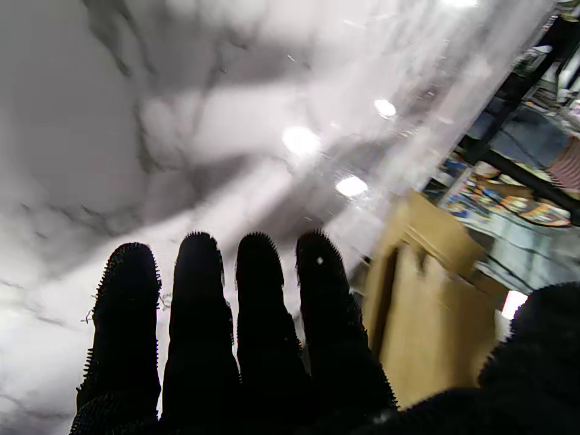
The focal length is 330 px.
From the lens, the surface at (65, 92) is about 93 mm away.
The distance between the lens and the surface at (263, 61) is 147 mm.
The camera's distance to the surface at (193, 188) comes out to 166 mm.
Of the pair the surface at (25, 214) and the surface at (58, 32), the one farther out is the surface at (25, 214).
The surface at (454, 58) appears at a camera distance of 363 mm.
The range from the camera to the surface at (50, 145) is 99 mm.
